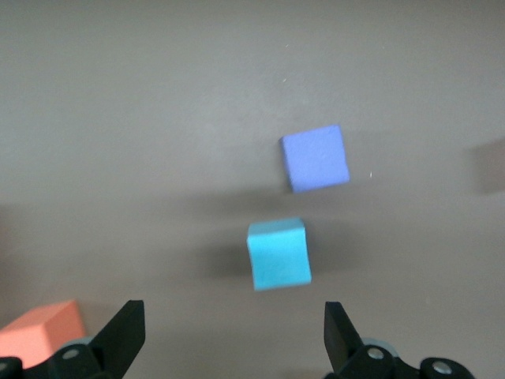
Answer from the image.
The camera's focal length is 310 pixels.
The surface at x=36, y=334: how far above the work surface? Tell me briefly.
Its height is 63 mm.
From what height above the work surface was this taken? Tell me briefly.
The camera is at 374 mm.
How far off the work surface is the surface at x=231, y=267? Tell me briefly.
Its height is 0 mm.
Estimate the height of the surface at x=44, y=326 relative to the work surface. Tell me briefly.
Its height is 56 mm.
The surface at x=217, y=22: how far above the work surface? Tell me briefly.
It's 0 mm up.
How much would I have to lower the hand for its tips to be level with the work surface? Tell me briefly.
I'd estimate 218 mm.
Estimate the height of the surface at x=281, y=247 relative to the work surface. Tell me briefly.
It's 59 mm up.
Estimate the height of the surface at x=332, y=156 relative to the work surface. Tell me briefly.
It's 63 mm up.
